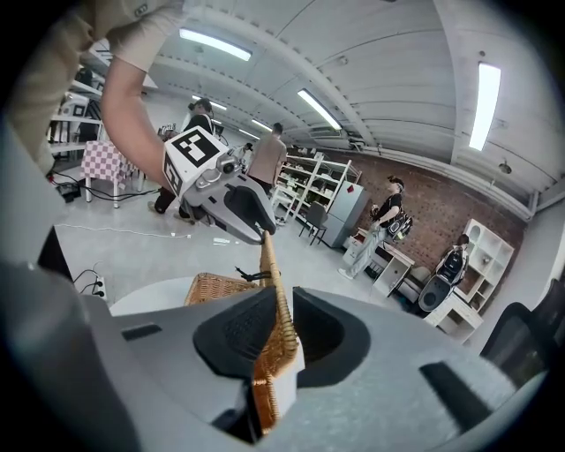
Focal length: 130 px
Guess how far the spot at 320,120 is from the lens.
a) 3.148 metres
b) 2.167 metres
a

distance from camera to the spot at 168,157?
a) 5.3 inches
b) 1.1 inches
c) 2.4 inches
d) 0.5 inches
a

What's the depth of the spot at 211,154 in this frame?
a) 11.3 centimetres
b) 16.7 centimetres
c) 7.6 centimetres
b

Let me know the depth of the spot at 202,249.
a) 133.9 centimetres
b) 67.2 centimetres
a

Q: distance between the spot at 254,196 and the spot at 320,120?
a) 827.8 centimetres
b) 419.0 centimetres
b

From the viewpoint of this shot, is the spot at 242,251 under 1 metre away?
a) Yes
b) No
b

